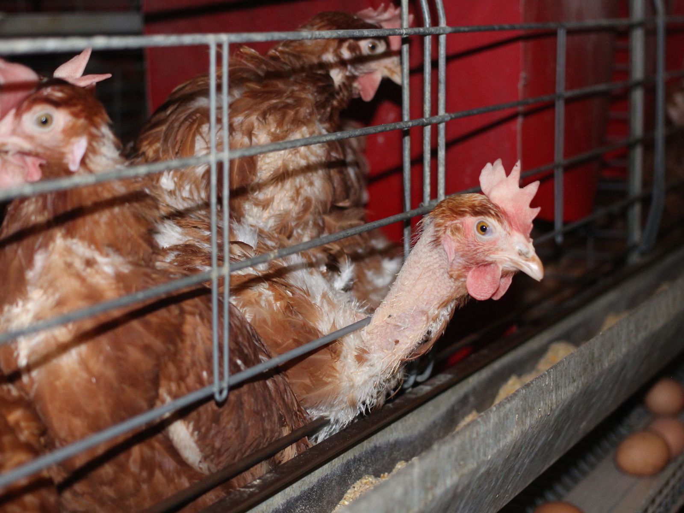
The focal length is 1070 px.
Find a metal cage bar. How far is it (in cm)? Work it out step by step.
Pixel: (559, 137)
Edges: (557, 242), (561, 27)
Size in pixels = sqrt((561 - 557)^2 + (242 - 27)^2) = 215 px
Actual size: about 24.5 cm
Depth = focal length * actual size / size in pixels = 1070 * 24.5 / 215 = 121.9 cm
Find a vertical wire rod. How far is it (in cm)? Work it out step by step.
Pixel: (225, 229)
Edges: (223, 399), (225, 37)
Size in pixels = sqrt((225 - 223)^2 + (399 - 37)^2) = 362 px
Actual size: about 28.1 cm
Depth = focal length * actual size / size in pixels = 1070 * 28.1 / 362 = 83.1 cm
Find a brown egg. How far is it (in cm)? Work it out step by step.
Pixel: (642, 453)
Edges: (615, 458), (669, 449)
Size in pixels = sqrt((669 - 615)^2 + (458 - 449)^2) = 55 px
Actual size: about 6.0 cm
Depth = focal length * actual size / size in pixels = 1070 * 6.0 / 55 = 116.7 cm
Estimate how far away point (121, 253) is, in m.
0.858
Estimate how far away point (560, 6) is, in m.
1.247
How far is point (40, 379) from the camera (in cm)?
82.5
